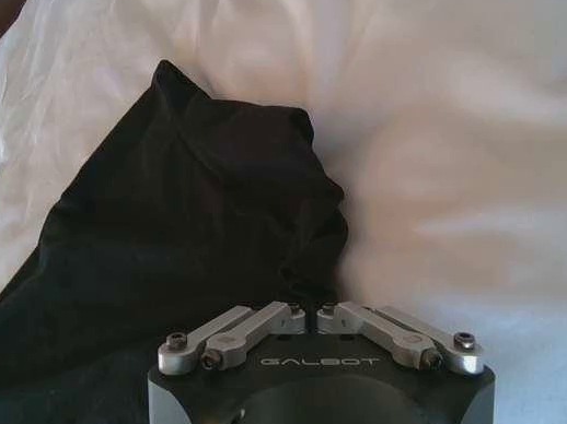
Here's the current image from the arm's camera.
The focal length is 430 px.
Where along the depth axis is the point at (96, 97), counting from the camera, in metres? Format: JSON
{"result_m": 0.525}
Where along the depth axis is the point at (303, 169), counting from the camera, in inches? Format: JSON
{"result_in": 8.8}
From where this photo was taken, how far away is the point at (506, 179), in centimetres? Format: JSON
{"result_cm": 16.5}
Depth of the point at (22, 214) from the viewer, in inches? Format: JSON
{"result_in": 21.4}
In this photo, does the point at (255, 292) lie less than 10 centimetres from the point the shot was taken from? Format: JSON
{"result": false}
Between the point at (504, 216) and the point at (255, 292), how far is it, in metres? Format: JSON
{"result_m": 0.127}
